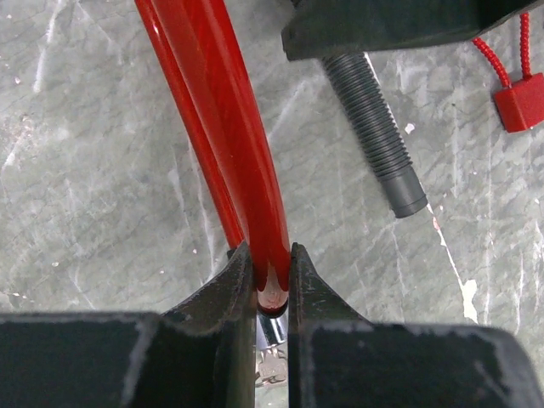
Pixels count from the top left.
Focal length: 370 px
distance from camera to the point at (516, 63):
258 mm.
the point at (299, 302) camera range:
85 mm.
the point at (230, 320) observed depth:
72 mm.
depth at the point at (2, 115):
212 mm.
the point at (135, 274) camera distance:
226 mm.
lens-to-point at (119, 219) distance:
223 mm.
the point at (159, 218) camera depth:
226 mm.
